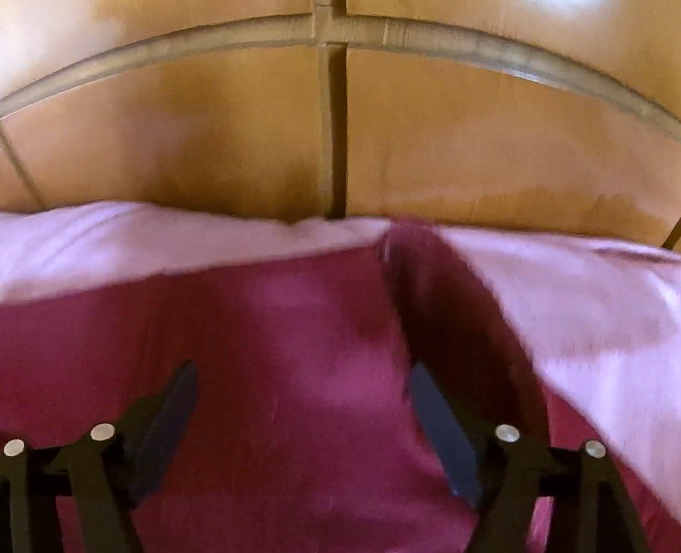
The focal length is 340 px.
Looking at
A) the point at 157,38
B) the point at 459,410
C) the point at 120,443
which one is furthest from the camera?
the point at 157,38

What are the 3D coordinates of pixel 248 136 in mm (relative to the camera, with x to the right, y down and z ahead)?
(-70, -110, 242)

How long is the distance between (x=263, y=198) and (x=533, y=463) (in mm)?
282

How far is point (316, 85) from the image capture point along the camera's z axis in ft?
0.671

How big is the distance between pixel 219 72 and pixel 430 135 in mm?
158

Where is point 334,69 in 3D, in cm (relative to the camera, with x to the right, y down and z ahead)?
(0.0, -13.7, 19.4)

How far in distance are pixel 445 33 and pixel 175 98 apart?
0.200 meters

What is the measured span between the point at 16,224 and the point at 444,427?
0.441 meters

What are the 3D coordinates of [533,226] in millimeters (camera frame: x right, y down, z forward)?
(183, -45, 279)

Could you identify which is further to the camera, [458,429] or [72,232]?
[72,232]

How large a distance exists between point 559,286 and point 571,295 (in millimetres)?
12

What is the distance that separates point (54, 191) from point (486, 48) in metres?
0.460

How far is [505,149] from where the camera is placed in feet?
0.732

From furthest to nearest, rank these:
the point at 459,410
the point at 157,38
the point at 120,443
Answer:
the point at 157,38, the point at 459,410, the point at 120,443

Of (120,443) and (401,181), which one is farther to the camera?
(401,181)

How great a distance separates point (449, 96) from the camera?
0.198 meters

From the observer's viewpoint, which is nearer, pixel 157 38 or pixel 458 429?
pixel 458 429

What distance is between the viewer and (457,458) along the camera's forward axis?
0.258 feet

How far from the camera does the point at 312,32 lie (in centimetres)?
17.2

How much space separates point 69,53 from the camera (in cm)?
16.2

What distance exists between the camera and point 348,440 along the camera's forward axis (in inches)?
5.71

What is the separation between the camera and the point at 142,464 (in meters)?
0.062

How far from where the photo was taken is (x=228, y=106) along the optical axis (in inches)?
8.68
